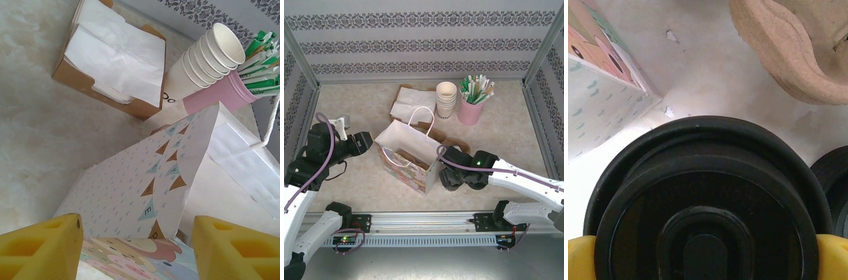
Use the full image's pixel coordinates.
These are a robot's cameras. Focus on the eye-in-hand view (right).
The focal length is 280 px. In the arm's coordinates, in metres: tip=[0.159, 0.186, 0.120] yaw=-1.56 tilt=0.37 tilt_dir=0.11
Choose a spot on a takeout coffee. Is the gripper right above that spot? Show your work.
Takeout coffee: pixel (708, 219)
Going straight down, the gripper lands at: (706, 249)
Offset right in the picture ≈ 0.001 m
Offset up in the picture ≈ 0.015 m
Picture right, in the arm's axes = (cos(yaw), sin(yaw)) = (cos(-1.56), sin(-1.56)) = (0.011, -1.000)
Picture up, in the arm's axes = (-sin(yaw), cos(yaw)) = (1.000, 0.011)
Move = offset right × picture right + offset up × picture up = 0.001 × (0.011, -1.000) + 0.015 × (1.000, 0.011) = (0.015, -0.001) m
Goal = tip + move = (0.159, 0.186) + (0.015, -0.001) = (0.174, 0.185) m
Distance to move = √(0.015² + (-0.001)²) = 0.015 m
Lined up (within 0.02 m)? 0.015 < 0.02, so yes
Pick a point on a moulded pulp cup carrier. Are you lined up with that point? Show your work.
Moulded pulp cup carrier: pixel (823, 37)
Going straight down, the gripper lands at: (706, 249)
Offset right in the picture ≈ 0.066 m
Offset up in the picture ≈ 0.090 m
Picture right, in the arm's axes = (cos(yaw), sin(yaw)) = (cos(-1.56), sin(-1.56)) = (0.011, -1.000)
Picture up, in the arm's axes = (-sin(yaw), cos(yaw)) = (1.000, 0.011)
Move = offset right × picture right + offset up × picture up = 0.066 × (0.011, -1.000) + 0.090 × (1.000, 0.011) = (0.091, -0.065) m
Goal = tip + move = (0.159, 0.186) + (0.091, -0.065) = (0.250, 0.121) m
Distance to move = √(0.091² + (-0.065)²) = 0.112 m
Lined up (within 0.02 m)? 0.112 ≥ 0.02, so no
